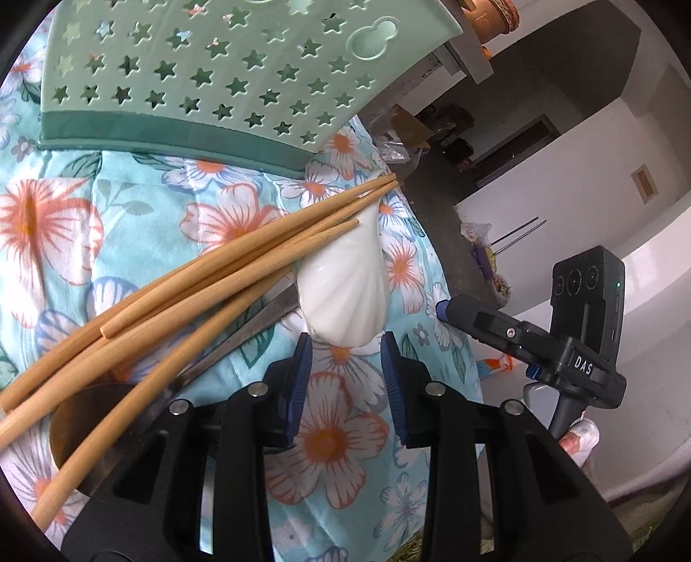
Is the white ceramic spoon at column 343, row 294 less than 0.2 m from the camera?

Yes.

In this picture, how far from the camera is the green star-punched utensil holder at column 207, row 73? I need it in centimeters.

The depth is 7.9 cm.

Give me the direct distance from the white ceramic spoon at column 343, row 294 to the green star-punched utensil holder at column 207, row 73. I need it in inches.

Best guess: 5.0 in.

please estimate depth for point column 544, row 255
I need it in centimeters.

About 194.2 cm from the camera.

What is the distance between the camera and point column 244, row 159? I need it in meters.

0.138 m or so.

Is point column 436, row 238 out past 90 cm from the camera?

Yes.

